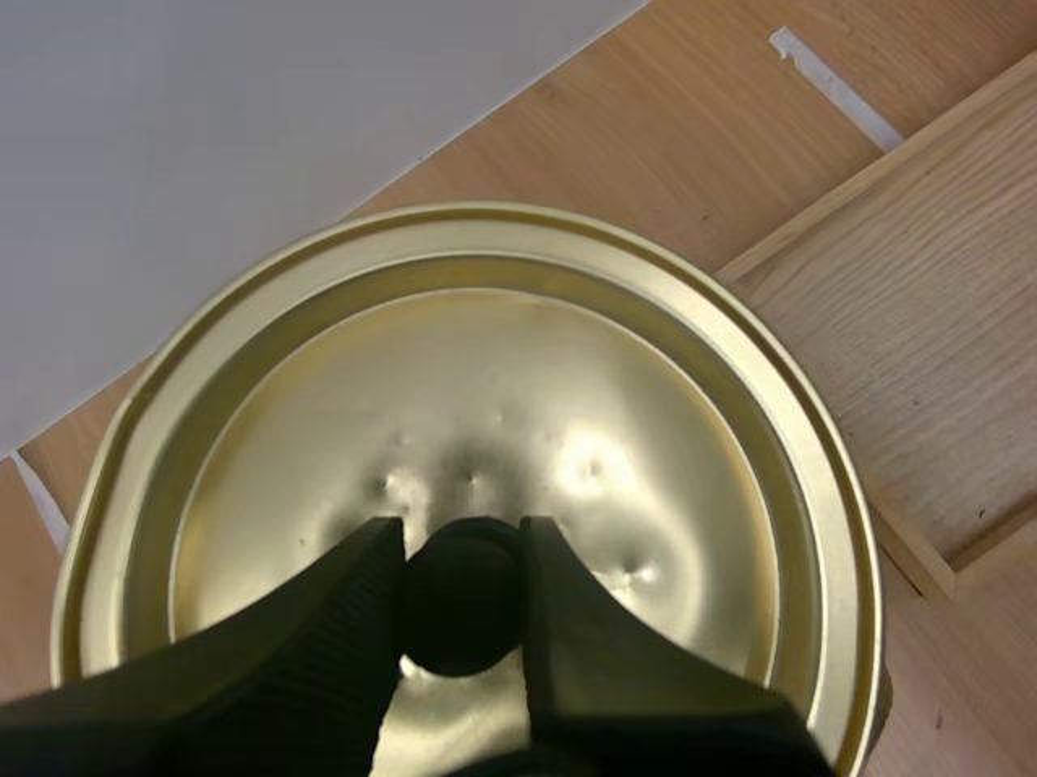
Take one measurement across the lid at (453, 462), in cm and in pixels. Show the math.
Physical size ≈ 16.5 cm
Opposite edges: (113, 422), (865, 511)
Apparent size = √((865 - 113)² + (511 - 422)²) = 757 px
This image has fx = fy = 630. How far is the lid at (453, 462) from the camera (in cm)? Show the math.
Depth = focal length × physical size / apparent size = 630 × 16.5 / 757 = 13.7 cm
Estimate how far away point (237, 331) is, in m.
0.144
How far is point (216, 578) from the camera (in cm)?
14.6
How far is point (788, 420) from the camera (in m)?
0.136
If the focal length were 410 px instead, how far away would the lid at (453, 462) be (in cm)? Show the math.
Depth = focal length × physical size / apparent size = 410 × 16.5 / 757 = 8.9 cm
